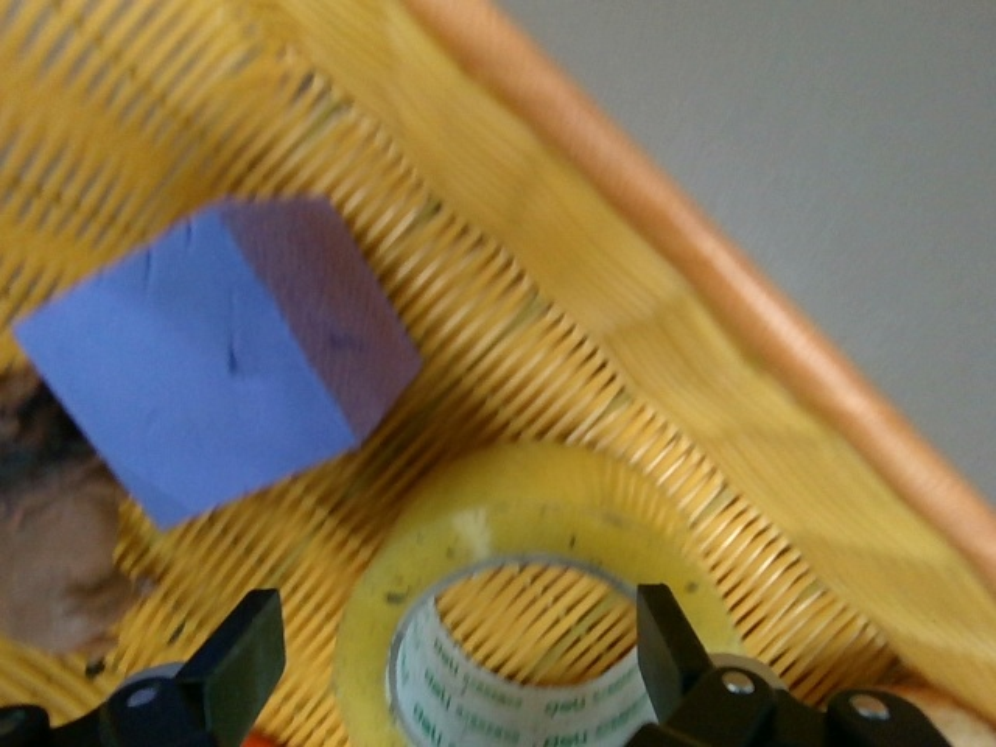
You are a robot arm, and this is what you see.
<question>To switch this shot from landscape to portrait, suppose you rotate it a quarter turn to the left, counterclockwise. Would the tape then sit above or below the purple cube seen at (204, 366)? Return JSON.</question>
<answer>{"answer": "above"}</answer>
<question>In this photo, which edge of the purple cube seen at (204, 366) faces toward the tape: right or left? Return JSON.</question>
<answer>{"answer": "right"}</answer>
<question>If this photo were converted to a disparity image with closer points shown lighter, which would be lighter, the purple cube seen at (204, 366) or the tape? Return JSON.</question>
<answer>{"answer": "the purple cube"}</answer>
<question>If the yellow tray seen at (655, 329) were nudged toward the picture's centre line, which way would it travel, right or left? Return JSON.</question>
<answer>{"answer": "left"}</answer>
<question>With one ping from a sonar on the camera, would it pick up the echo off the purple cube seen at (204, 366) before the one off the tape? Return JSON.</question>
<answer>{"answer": "yes"}</answer>
